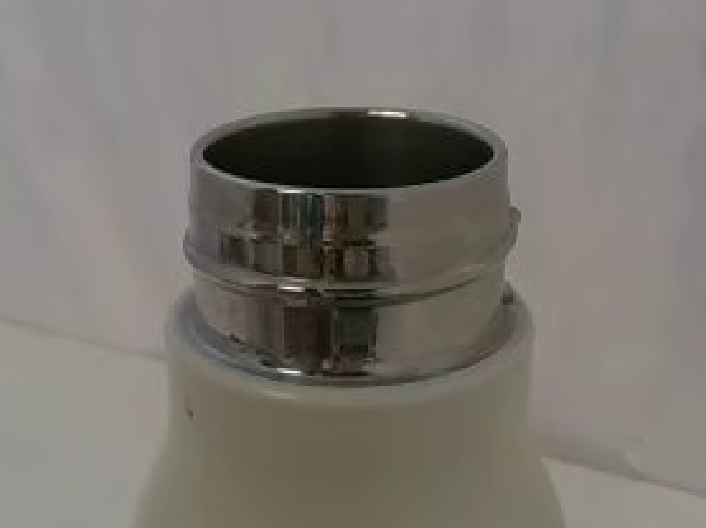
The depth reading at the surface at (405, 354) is 116 millimeters.
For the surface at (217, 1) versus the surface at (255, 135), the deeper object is the surface at (217, 1).
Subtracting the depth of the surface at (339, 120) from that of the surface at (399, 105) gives 271 millimeters.
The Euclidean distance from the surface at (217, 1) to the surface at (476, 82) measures 122 millimeters.
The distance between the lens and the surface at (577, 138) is 390 millimeters.
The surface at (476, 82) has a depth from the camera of 400 millimeters.
